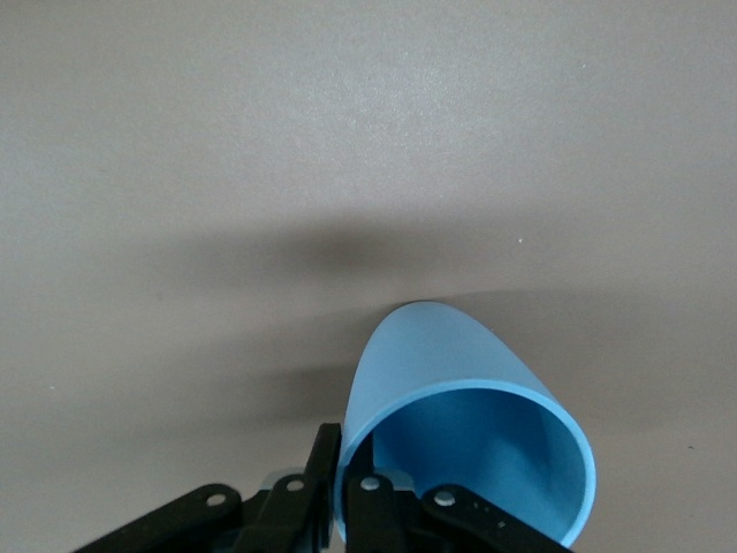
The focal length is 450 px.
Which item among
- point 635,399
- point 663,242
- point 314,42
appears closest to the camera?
point 314,42

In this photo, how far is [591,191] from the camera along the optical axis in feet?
0.717

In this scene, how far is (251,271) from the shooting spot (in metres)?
0.230

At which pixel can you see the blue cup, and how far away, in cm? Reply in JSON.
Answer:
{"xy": [442, 362], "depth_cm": 13.3}

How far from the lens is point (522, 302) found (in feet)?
0.762

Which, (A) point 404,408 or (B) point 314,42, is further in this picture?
(A) point 404,408

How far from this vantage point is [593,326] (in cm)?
23.5

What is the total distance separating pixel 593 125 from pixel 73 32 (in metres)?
0.247

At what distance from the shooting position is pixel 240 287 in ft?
0.760

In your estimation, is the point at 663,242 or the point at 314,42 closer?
the point at 314,42

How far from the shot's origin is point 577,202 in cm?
22.0

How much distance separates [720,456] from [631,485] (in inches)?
2.02

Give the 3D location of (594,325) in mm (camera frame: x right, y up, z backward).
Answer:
(118, -23, -235)

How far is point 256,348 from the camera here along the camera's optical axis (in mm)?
240

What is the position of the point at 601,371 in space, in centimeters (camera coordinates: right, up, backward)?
(12.5, -4.9, -24.1)

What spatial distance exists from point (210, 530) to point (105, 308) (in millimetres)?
174

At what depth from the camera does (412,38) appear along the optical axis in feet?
0.667
